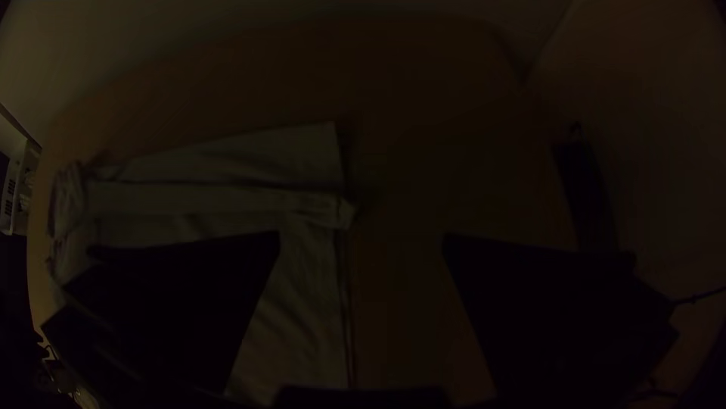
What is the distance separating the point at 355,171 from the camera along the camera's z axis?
28.0 centimetres

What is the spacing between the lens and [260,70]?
1.109 feet

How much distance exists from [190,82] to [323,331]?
0.399 metres

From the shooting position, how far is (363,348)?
210 millimetres

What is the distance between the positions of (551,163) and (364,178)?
262mm

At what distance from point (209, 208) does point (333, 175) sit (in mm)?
146

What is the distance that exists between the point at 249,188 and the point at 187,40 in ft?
1.191

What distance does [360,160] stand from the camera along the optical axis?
0.286 metres

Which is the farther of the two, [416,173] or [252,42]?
[252,42]

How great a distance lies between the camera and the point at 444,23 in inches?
15.48

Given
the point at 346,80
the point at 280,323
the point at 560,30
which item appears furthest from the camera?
the point at 560,30

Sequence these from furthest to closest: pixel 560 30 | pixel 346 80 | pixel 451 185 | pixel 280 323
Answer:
pixel 560 30 > pixel 346 80 > pixel 451 185 > pixel 280 323

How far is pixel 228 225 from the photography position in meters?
0.249

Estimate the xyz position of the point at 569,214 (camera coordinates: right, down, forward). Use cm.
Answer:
(27.8, 5.6, 26.2)

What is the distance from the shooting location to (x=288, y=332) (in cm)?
21.2

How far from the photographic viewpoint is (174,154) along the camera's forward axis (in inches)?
10.93

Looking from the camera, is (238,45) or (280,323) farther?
(238,45)

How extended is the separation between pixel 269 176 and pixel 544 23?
0.665m

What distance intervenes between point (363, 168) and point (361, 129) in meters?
0.050

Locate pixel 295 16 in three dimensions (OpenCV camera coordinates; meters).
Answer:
(-0.117, -0.276, 0.388)

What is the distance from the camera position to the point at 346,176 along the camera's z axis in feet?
0.911

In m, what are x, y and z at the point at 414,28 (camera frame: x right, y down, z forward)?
(0.088, -0.242, 0.382)

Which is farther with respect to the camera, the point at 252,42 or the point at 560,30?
the point at 560,30
